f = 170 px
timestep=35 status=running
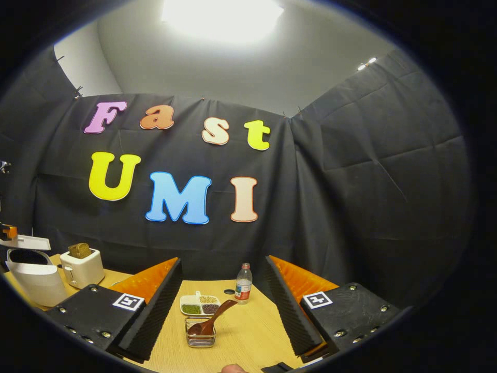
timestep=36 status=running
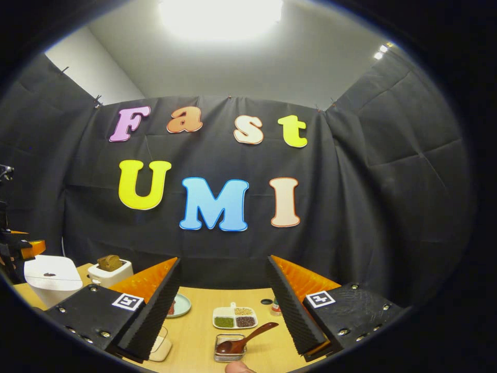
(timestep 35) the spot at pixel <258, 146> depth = 45.5 in.
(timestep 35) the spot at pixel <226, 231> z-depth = 36.0 in.
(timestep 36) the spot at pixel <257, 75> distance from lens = 70.2 in.
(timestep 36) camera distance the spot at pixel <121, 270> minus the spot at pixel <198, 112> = -21.6 in.
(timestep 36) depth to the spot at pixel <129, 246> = 27.5 in.
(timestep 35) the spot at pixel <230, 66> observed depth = 64.5 in.
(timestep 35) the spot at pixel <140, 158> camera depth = 32.0 in.
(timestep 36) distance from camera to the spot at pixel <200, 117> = 38.5 in.
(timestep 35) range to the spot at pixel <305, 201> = 37.3 in.
